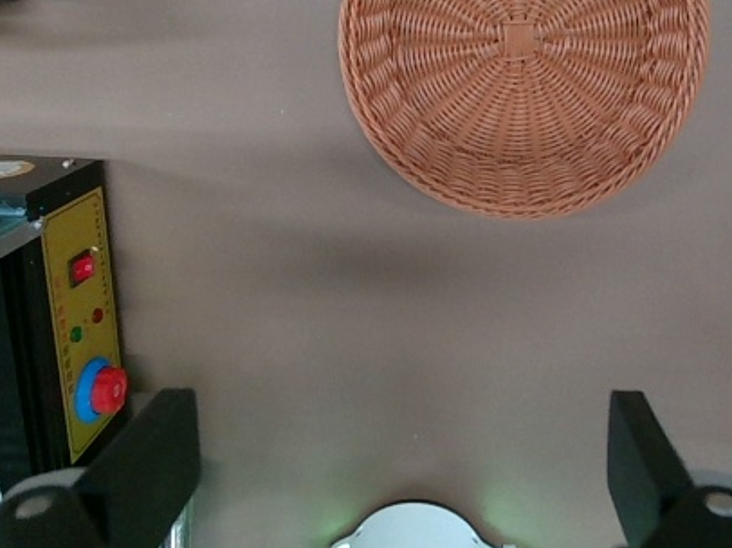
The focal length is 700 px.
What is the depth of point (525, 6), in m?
0.590
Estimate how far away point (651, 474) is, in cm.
11.4
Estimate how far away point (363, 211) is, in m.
0.656
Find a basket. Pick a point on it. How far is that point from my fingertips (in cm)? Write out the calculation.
Where the fingertips would meet: at (409, 401), depth ≈ 16.3 cm
Basket: at (525, 9), depth ≈ 59.0 cm
Forward = object depth - fingertip depth = 59.0 - 16.3 = 42.7 cm
Right of the fingertips ≈ 6.7 cm
Down from the fingertips ≈ -19.4 cm
Total distance = √(forward² + right² + down²) = √(42.7² + 6.7² + (-19.4)²) = 47.4 cm
